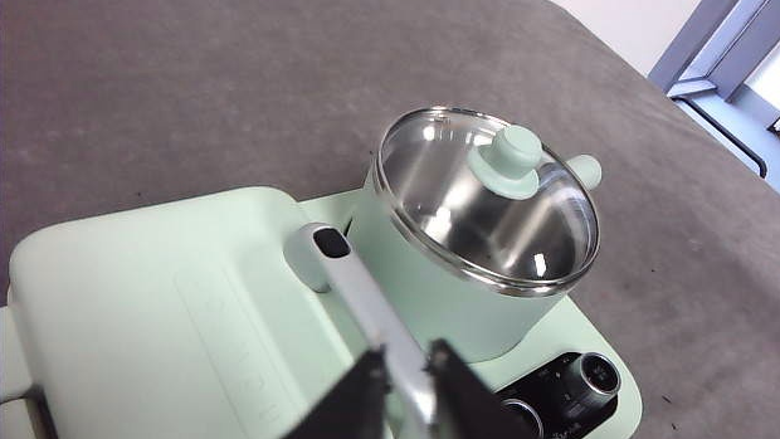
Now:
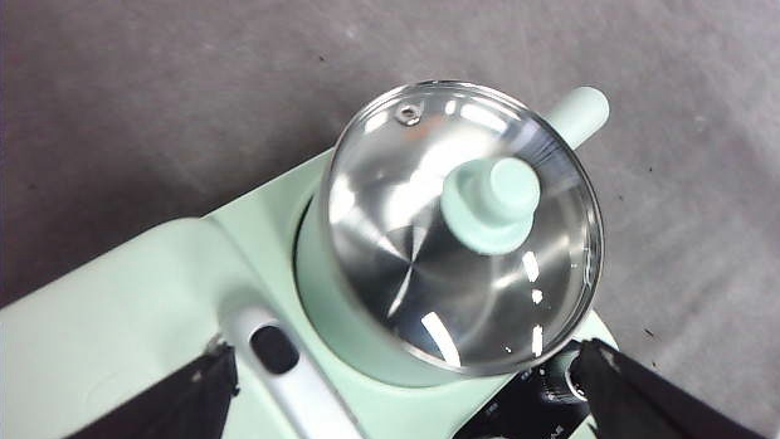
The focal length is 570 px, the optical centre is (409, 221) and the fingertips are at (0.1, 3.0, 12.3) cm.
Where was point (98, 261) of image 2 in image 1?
[198, 198]
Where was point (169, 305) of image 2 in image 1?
[247, 232]
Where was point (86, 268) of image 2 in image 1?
[185, 201]
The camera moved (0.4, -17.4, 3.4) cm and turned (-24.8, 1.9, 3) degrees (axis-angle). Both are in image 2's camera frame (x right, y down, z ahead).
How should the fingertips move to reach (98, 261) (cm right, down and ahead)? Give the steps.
Same point in image 1: (198, 198)
Lens distortion: small
With the camera's turn undone = (198, 198) rotated by (24.8, -1.9, -3) degrees = (141, -59)
Parallax in y = -59 - 261 = -320 px
Pixels from centre = -59 - 221 = -280 px
Depth = (focal length * move down - pixels from centre * move ahead) / parallax = (570 * (-17.4) - (-280) * 3.4) / (-320) = (-9918 - (-952)) / (-320) = -8966 / (-320) = 28.0 cm
Right of the camera ≈ -15.1 cm
Down from the camera ≈ 1.9 cm
Offset = (right, down, depth) - fingertips = (-15.1, 1.9, 28.0) - (0.1, 3.0, 12.3) = (-15.2, -1.1, 15.7) cm
Would closing now pinch that exact spot? no
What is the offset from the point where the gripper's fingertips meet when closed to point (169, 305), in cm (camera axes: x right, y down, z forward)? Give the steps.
Same point in image 1: (247, 232)
Lens distortion: small
With the camera's turn undone = (247, 232) rotated by (24.8, -1.9, -3) degrees = (205, -20)
Parallax in y = -20 - 305 = -325 px
Pixels from centre = -20 - 221 = -241 px
Depth = (focal length * move down - pixels from centre * move ahead) / parallax = (570 * (-17.4) - (-241) * 3.4) / (-325) = (-9918 - (-819.4)) / (-325) = -9098.6 / (-325) = 28.0 cm
Right of the camera = (x - centre x) * depth / focal length = (169 - 409) * 28.0 / 570 = -11.8 cm
Down from the camera = (y - centre y) * depth / focal length = (305 - 221) * 28.0 / 570 = 4.1 cm
Offset = (right, down, depth) - fingertips = (-11.8, 4.1, 28.0) - (0.1, 3.0, 12.3) = (-11.9, 1.1, 15.7) cm
Would closing now pinch that exact spot? no
